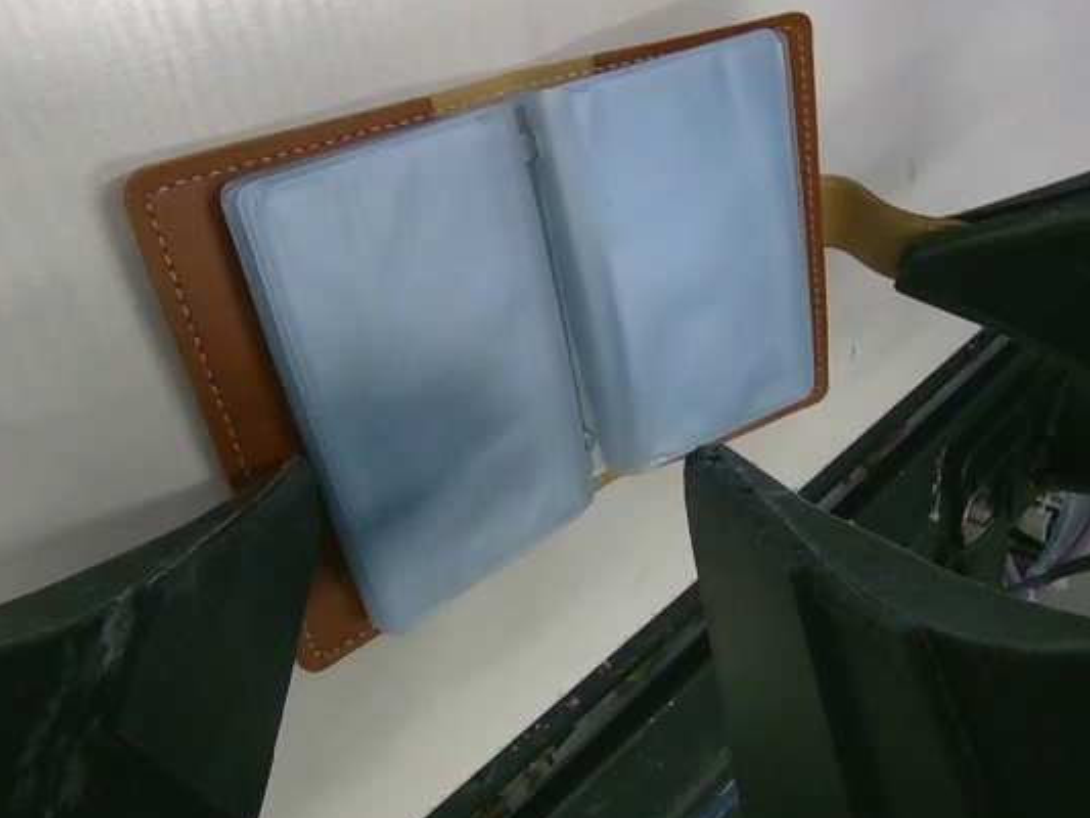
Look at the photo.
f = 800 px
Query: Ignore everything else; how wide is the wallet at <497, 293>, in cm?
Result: The wallet at <497, 293> has a width of 9.7 cm.
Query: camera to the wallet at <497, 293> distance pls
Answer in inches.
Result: From where the picture was taken, the wallet at <497, 293> is about 6.4 in away.
